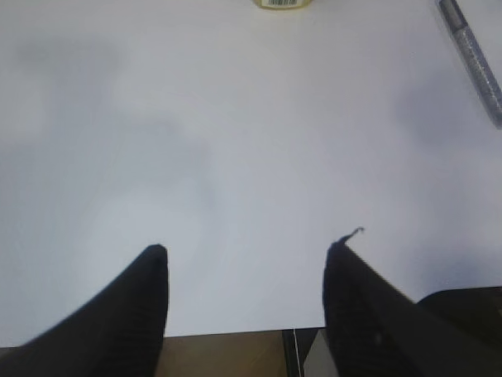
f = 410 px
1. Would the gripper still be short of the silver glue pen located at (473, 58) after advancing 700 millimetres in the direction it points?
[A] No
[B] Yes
[A]
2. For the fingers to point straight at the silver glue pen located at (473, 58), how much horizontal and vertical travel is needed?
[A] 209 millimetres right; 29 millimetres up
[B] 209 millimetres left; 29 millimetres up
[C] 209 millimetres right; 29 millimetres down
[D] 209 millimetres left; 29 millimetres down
[A]
